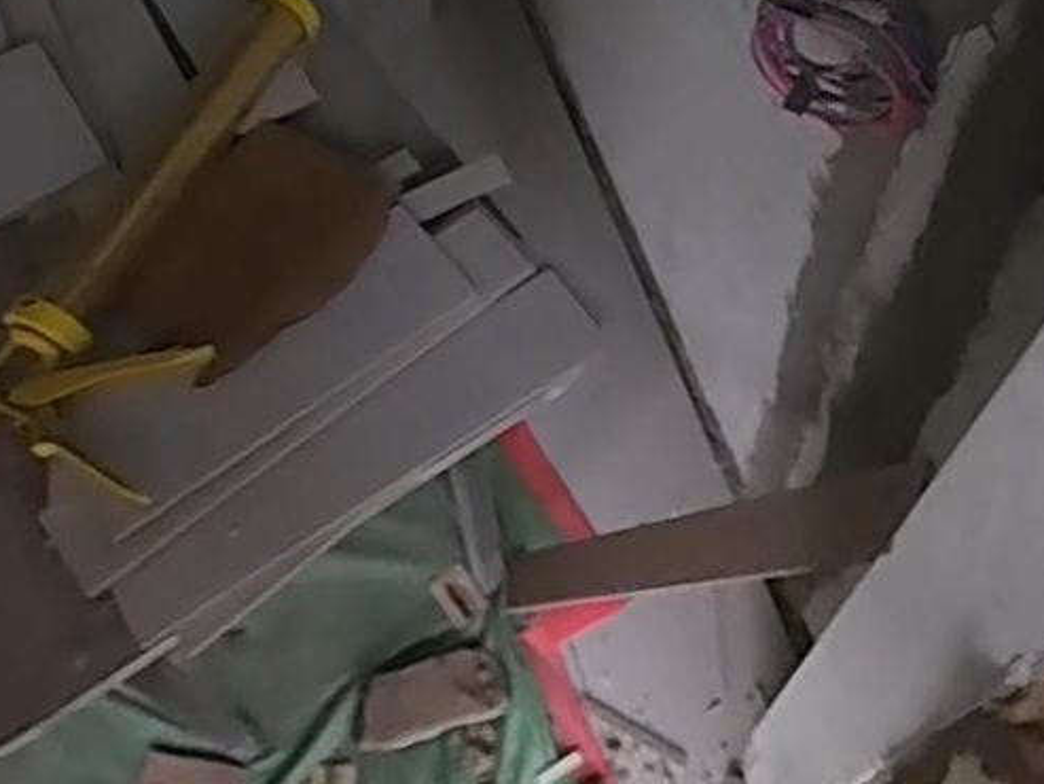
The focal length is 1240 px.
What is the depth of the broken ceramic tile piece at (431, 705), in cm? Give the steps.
Opposite edges: (357, 742), (505, 693)
Real size ≈ 18.9 cm
Apparent size = √((505 - 357)² + (742 - 693)²) = 156 px
Distance = focal length · real size / apparent size = 1240 · 18.9 / 156 = 150.2 cm
